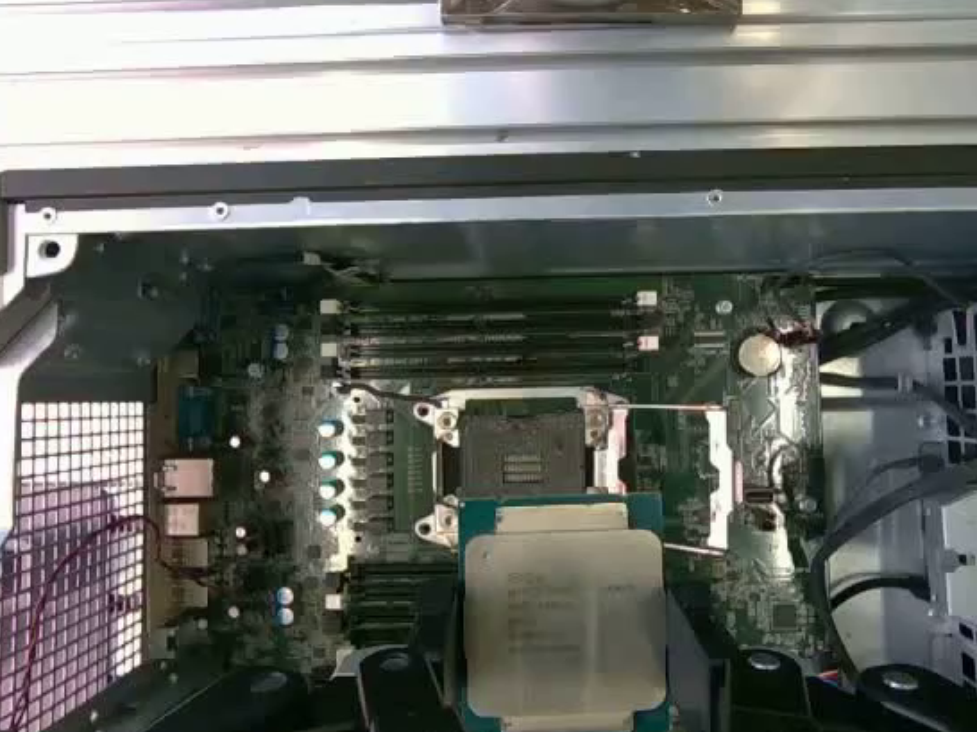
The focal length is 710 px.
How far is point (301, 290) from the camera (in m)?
0.348
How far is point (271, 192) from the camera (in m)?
0.199
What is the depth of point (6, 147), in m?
0.372
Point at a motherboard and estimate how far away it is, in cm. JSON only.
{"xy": [349, 405], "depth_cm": 34.2}
